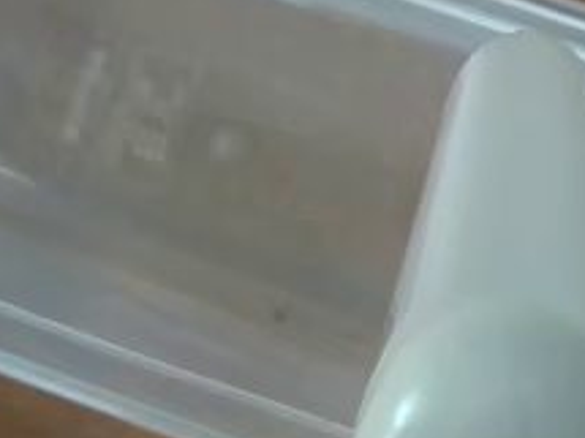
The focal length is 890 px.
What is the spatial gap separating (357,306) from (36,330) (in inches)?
4.77

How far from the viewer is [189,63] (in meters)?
0.331

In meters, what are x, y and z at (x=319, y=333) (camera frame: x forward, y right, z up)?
(0.324, 0.011, -0.041)

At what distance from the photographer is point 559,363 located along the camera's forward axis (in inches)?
3.15

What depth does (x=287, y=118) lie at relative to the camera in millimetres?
322

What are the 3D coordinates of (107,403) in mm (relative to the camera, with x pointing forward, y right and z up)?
(347, -65, -67)

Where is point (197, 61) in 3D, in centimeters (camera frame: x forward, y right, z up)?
(33.0, -3.3, 5.8)

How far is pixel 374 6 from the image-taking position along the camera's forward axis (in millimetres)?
312

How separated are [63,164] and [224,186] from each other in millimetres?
61

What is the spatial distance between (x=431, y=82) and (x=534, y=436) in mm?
244

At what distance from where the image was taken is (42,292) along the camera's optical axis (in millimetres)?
351

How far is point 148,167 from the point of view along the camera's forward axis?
33.7 centimetres

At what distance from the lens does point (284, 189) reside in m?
0.324

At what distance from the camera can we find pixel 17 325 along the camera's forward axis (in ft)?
1.163

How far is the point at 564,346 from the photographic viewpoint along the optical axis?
0.082m

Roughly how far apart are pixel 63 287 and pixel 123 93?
75 mm
